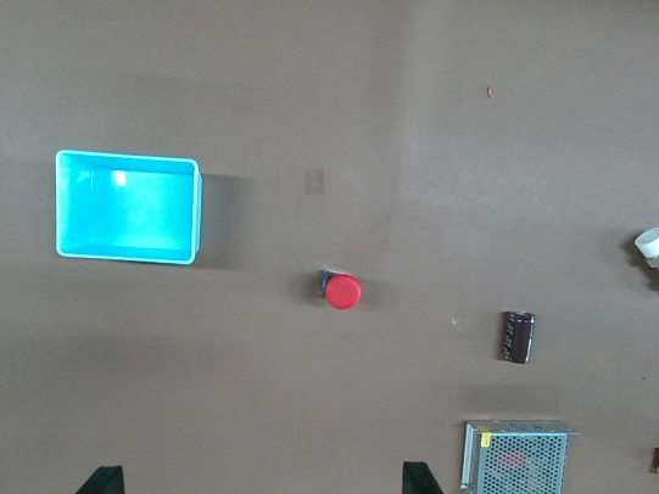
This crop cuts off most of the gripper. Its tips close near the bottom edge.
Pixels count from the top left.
(1) How far are the pincers' tips from the button located at 341,290?
Solution: Around 35.4 cm
